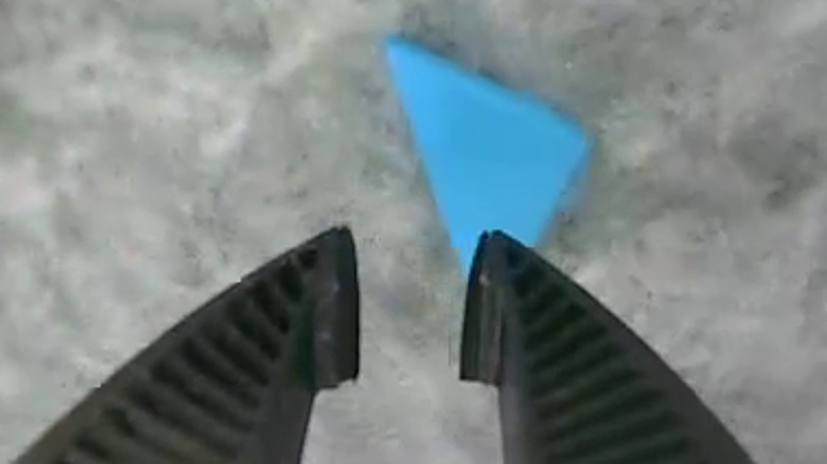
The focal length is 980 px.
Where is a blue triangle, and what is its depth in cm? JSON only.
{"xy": [499, 156], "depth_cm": 14.8}
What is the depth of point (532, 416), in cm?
9.5
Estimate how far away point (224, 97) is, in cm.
14.9
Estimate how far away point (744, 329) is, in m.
0.163
